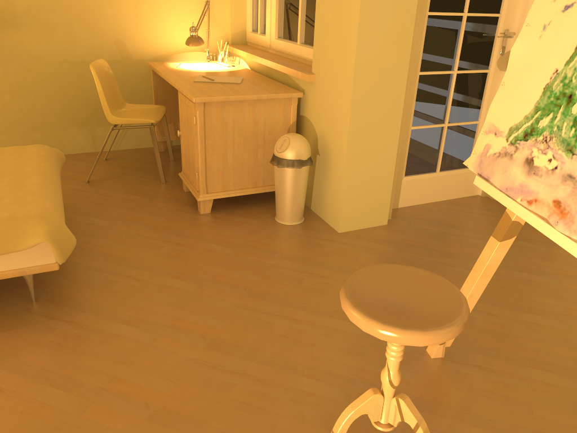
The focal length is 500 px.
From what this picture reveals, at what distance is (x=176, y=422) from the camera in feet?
5.33

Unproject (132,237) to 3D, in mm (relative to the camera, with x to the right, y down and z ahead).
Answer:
(-870, 114, 2779)

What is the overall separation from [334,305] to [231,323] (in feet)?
1.56

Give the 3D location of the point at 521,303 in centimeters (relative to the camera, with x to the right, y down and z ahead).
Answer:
(109, 41, 233)

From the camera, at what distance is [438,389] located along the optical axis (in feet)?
5.93

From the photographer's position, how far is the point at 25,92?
12.2ft

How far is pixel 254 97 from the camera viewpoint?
2906 mm

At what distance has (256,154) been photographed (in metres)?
3.11

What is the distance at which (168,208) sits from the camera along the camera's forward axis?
314 centimetres

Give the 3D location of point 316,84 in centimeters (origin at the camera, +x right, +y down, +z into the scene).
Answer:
(16, -77, 292)

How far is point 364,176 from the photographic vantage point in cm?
284

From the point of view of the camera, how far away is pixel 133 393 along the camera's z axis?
1730mm

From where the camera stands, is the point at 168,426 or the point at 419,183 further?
the point at 419,183

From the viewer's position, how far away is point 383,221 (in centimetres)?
304

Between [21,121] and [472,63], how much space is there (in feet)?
10.7

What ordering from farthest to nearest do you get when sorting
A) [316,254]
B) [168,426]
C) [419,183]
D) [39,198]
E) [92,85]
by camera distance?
[92,85] > [419,183] > [316,254] > [39,198] > [168,426]

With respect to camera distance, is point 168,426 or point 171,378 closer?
point 168,426

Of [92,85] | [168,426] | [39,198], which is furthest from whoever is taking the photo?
[92,85]

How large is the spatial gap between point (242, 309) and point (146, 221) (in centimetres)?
106

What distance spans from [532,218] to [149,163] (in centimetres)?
308

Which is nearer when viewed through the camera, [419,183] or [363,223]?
[363,223]

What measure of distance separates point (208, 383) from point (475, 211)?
7.34ft

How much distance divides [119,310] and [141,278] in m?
0.27
